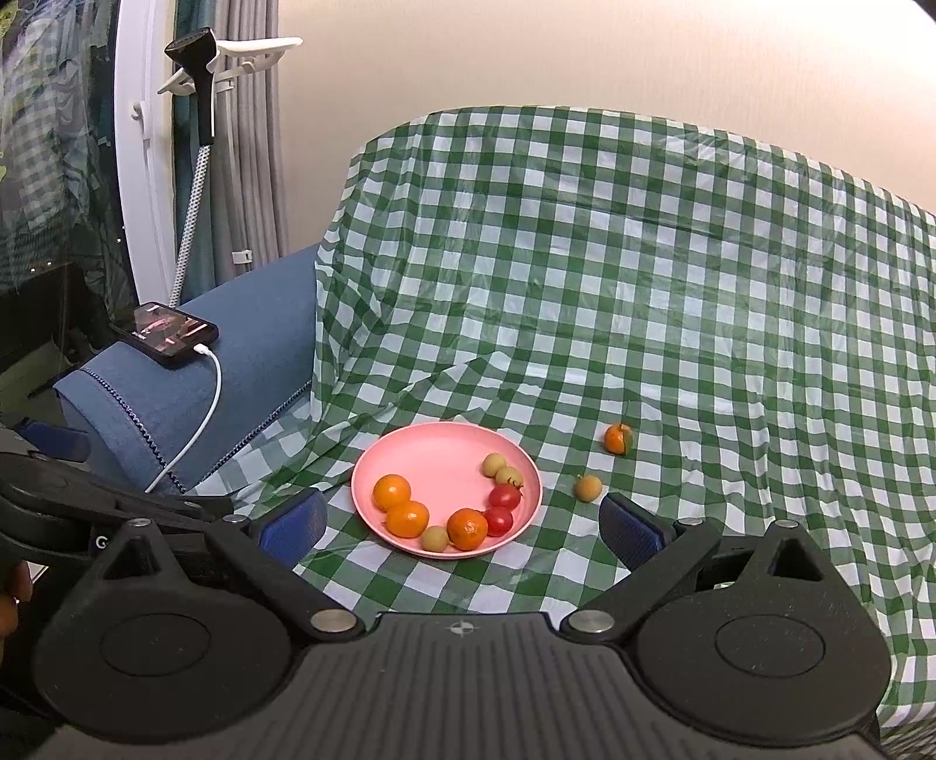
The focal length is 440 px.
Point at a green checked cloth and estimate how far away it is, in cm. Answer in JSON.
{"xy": [537, 275], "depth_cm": 71.5}
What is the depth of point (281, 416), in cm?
52.1
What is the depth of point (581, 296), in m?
0.702
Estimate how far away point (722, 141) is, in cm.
58.6
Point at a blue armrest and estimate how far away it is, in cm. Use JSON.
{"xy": [138, 410], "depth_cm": 32.5}
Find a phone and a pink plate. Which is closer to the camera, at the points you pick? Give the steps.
Phone: pixel (167, 334), depth ~ 38.8 cm
Pink plate: pixel (440, 458), depth ~ 49.9 cm
Comparison: 38.8 < 49.9
Closer to the camera: phone
